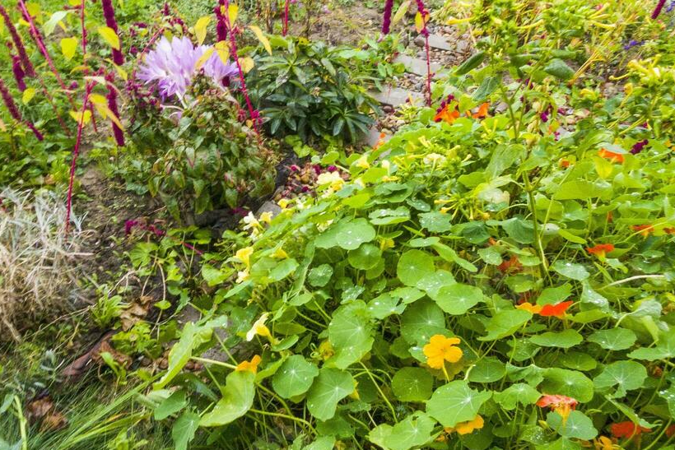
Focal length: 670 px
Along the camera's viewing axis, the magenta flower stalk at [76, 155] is 104.4 cm out.
